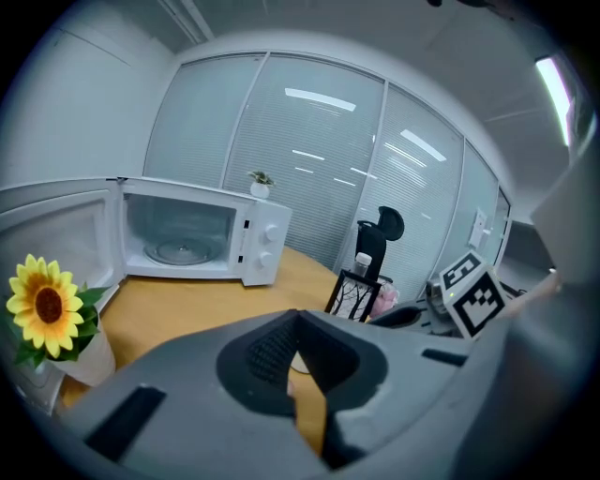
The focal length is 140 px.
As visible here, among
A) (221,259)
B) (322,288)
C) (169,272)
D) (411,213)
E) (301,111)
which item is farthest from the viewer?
(411,213)

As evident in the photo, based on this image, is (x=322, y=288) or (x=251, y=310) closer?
(x=251, y=310)

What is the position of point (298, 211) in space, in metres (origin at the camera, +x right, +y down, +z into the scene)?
(-0.005, -0.222, 1.072)

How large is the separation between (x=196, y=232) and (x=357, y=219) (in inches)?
41.35

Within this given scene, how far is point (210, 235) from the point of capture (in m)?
0.545

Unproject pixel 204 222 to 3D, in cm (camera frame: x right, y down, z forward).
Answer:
(-39.4, -7.3, 52.6)

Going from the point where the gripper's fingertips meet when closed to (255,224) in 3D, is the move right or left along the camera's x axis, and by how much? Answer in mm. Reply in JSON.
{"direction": "left", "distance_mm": 118}

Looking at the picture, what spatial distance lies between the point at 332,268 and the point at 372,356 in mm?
1175

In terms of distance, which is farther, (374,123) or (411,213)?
(411,213)

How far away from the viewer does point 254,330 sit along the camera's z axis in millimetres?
69

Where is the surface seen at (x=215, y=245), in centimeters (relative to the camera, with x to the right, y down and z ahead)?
(-32.1, 1.9, 49.4)

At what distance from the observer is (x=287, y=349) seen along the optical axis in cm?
8.6

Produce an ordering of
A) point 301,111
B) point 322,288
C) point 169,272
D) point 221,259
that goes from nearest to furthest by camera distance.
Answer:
point 169,272
point 221,259
point 322,288
point 301,111

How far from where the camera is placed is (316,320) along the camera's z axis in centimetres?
8.7

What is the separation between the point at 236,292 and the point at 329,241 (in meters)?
0.875

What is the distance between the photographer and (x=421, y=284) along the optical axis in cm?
120.1

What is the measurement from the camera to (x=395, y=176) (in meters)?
0.973

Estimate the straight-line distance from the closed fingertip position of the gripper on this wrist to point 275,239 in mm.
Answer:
273

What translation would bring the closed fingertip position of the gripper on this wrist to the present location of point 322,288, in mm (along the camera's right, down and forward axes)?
(80, 132, 415)

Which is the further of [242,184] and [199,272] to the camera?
[242,184]

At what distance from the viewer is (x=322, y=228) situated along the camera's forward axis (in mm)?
1099

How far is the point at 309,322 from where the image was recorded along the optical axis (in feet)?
0.284

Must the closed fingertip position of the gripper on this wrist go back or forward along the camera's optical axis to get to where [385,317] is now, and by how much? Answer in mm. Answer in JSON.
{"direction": "forward", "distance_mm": 79}

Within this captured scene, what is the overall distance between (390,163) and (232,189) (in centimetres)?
128.7

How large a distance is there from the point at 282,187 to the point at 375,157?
769 millimetres

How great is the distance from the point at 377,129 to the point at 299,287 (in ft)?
4.257

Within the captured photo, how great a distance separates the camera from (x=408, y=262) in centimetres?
114.1
